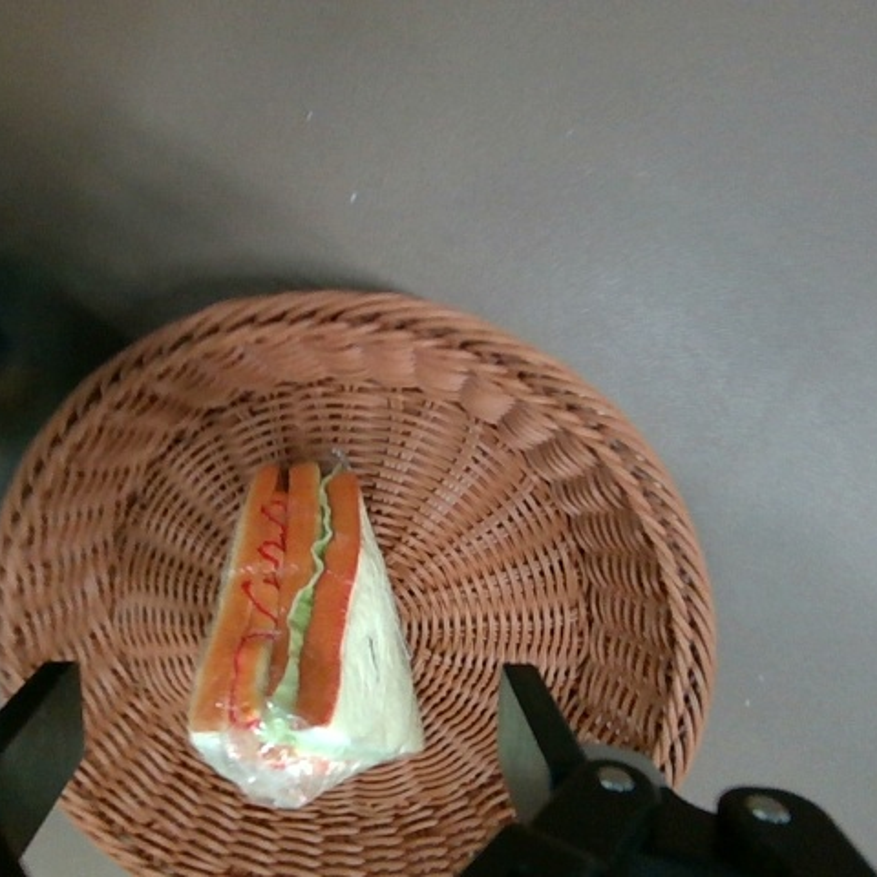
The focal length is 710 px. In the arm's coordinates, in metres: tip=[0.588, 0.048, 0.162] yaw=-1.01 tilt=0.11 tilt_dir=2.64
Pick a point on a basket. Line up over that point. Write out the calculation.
Basket: pixel (545, 475)
Spot straight below the gripper: (340, 529)
Error right in the picture: about 0.081 m
Error up in the picture: about 0.011 m
Picture right, in the arm's axes = (cos(yaw), sin(yaw)) = (cos(-1.01), sin(-1.01)) = (0.532, -0.847)
Picture up, in the arm's axes = (-sin(yaw), cos(yaw)) = (0.847, 0.532)
Move = error right * picture right + error up * picture up = 0.081 * (0.532, -0.847) + 0.011 * (0.847, 0.532) = (0.052, -0.063) m
Target = tip + move = (0.588, 0.048) + (0.052, -0.063) = (0.640, -0.015) m
Distance to move = sqrt(0.052^2 + (-0.063)^2) = 0.082 m
Lined up already (within 0.02 m)? 0.082 >= 0.02, so no
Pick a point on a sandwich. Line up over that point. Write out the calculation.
Sandwich: pixel (298, 640)
Spot straight below the gripper: (340, 529)
Error right in the picture: about -0.010 m
Error up in the picture: about -0.025 m
Picture right, in the arm's axes = (cos(yaw), sin(yaw)) = (cos(-1.01), sin(-1.01)) = (0.532, -0.847)
Picture up, in the arm's axes = (-sin(yaw), cos(yaw)) = (0.847, 0.532)
Move = error right * picture right + error up * picture up = -0.010 * (0.532, -0.847) + (-0.025) * (0.847, 0.532) = (-0.026, -0.005) m
Target = tip + move = (0.588, 0.048) + (-0.026, -0.005) = (0.562, 0.043) m
Distance to move = sqrt((-0.026)^2 + (-0.005)^2) = 0.026 m
Lined up already (within 0.02 m)? 0.026 >= 0.02, so no
